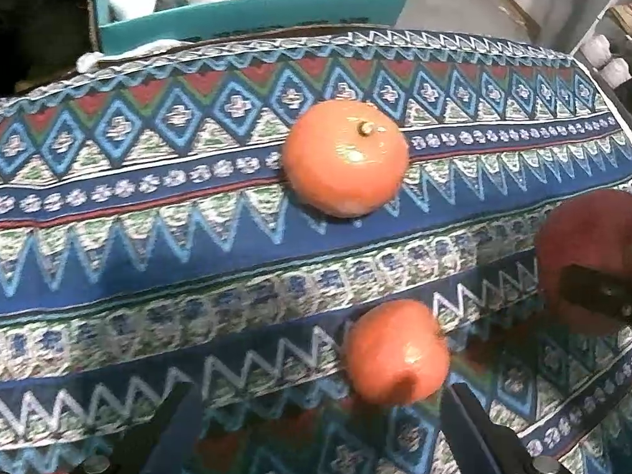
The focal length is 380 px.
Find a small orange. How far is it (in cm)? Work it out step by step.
Location: (395, 352)
Edge pixels: (347, 378), (441, 333)
Apparent size = √((441 − 347)² + (378 − 333)²) = 104 px
True size ≈ 4.4 cm
Distance from the camera = focal length × true size / apparent size = 380 × 4.4 / 104 = 16.1 cm
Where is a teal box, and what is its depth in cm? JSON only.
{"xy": [254, 9], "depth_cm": 29.7}
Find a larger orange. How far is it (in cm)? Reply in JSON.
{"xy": [345, 157], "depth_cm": 16.6}
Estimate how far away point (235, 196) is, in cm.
19.7
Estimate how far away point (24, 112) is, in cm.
16.6
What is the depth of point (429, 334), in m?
0.151
